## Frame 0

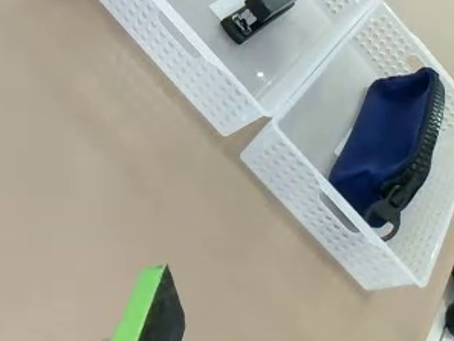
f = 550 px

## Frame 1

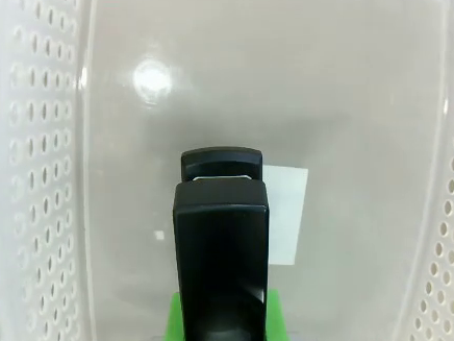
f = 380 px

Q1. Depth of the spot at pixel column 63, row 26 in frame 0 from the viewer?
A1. ~47.2 cm

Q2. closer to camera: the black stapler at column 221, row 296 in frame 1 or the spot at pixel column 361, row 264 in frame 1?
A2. the black stapler at column 221, row 296 in frame 1

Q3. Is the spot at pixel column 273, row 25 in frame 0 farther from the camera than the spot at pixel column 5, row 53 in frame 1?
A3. yes

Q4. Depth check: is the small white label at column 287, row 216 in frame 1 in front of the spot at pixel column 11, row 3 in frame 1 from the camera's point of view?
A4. no

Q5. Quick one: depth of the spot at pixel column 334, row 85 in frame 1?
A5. ~17.5 cm

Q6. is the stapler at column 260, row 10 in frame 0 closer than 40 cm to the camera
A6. no

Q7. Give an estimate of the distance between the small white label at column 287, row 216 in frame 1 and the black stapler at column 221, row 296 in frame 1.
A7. ~8.5 cm

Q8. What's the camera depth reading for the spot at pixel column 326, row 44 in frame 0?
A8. ~58.1 cm

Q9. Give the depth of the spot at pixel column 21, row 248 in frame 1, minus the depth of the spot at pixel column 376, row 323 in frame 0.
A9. -42.5 cm

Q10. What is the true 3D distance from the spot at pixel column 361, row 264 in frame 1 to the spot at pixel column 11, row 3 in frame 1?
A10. ~19.8 cm

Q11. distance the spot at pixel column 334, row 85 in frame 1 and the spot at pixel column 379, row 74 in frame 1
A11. ~2.6 cm

